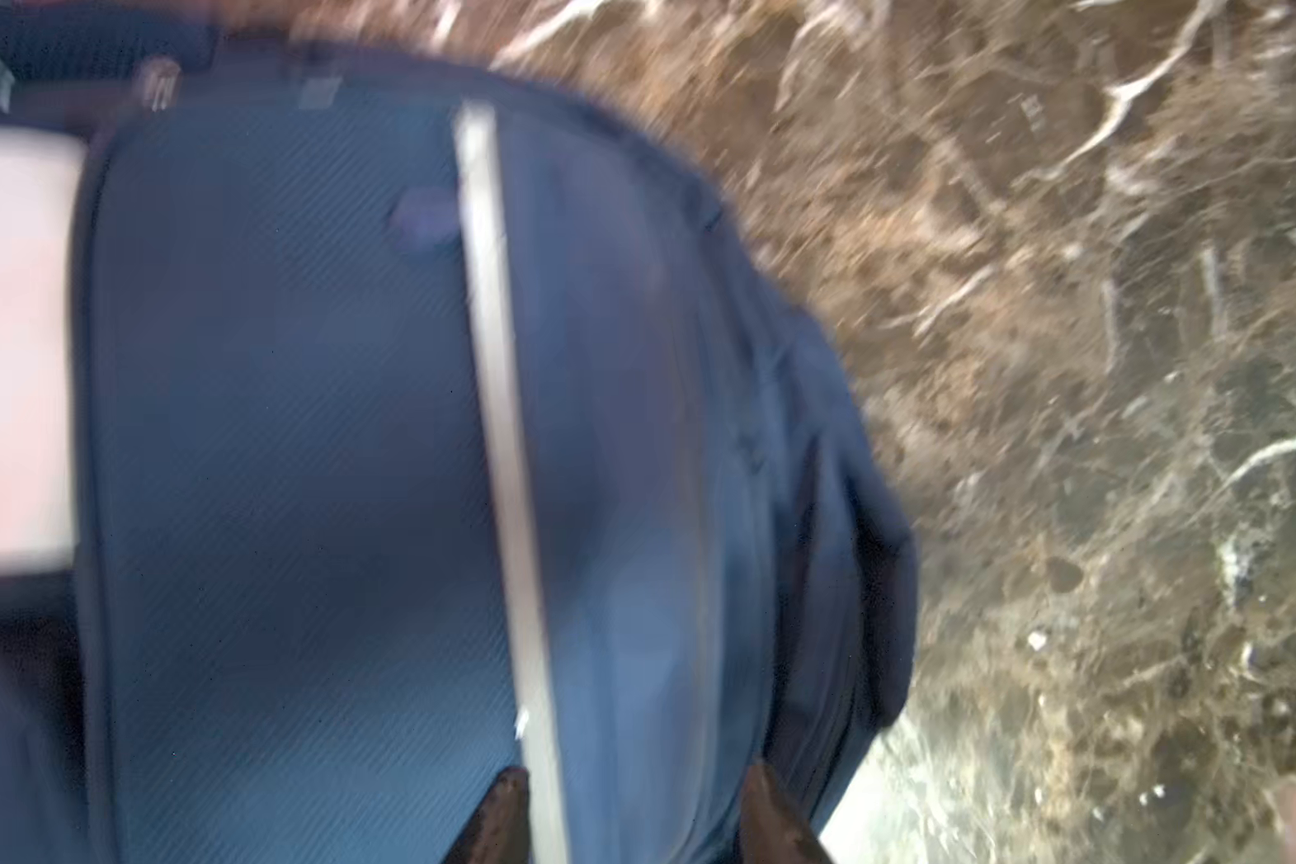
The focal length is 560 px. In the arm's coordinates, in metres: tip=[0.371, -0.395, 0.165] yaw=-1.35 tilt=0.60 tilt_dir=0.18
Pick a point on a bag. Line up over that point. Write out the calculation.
Bag: pixel (483, 510)
Spot straight below the gripper: (622, 699)
Error right in the image ≈ -0.041 m
Error up in the image ≈ 0.052 m
Image right, in the arm's axes = (cos(yaw), sin(yaw)) = (cos(-1.35), sin(-1.35)) = (0.219, -0.976)
Image up, in the arm's axes = (-sin(yaw), cos(yaw)) = (0.976, 0.219)
Move = error right × image right + error up × image up = -0.041 × (0.219, -0.976) + 0.052 × (0.976, 0.219) = (0.042, 0.051) m
Goal = tip + move = (0.371, -0.395) + (0.042, 0.051) = (0.413, -0.344) m
Distance to move = √(0.042² + 0.051²) = 0.066 m
Lined up to begin with (within 0.02 m)? 0.066 ≥ 0.02, so no
